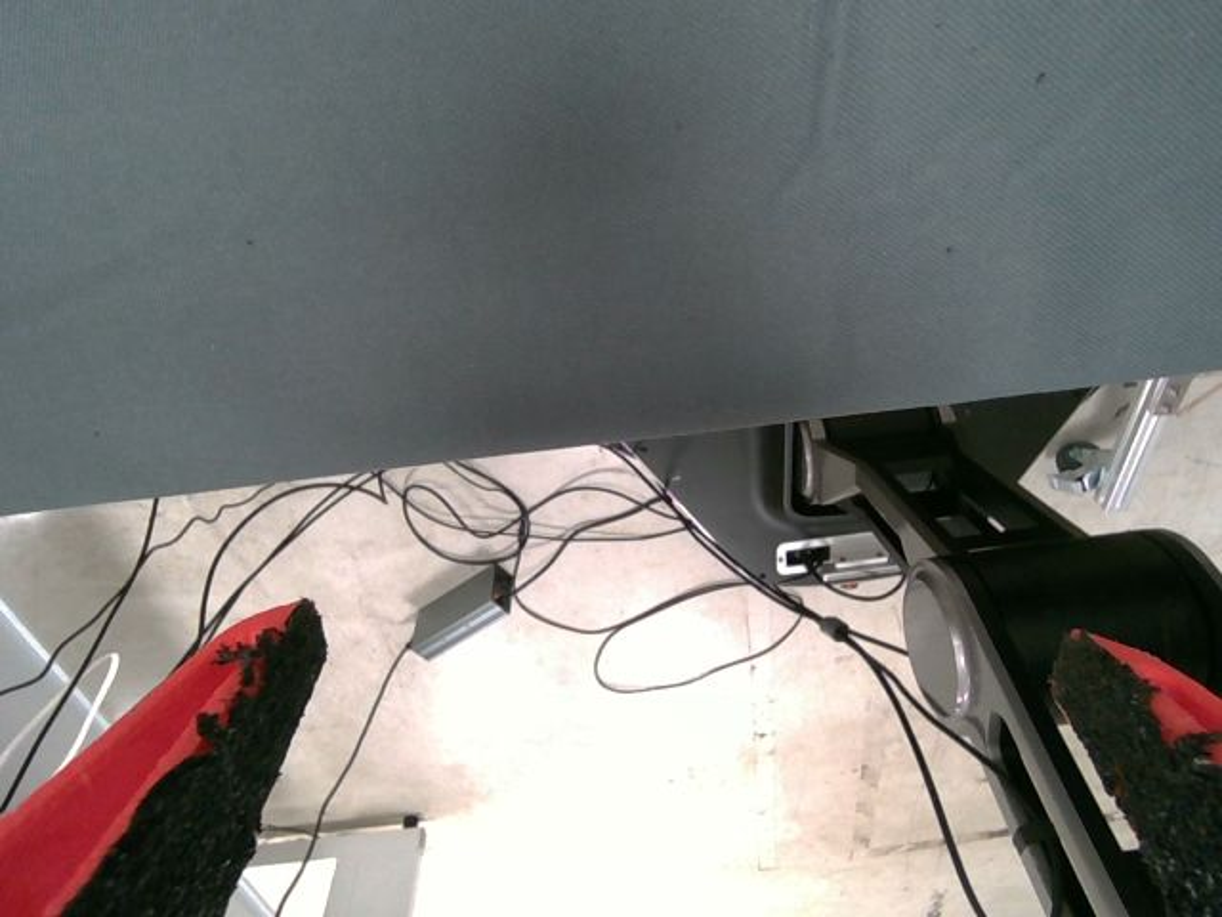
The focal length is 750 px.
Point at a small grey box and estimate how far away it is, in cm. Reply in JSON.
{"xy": [478, 602], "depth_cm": 134.7}
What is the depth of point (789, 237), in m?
0.170
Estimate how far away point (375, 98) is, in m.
0.147
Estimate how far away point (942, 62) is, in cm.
15.1
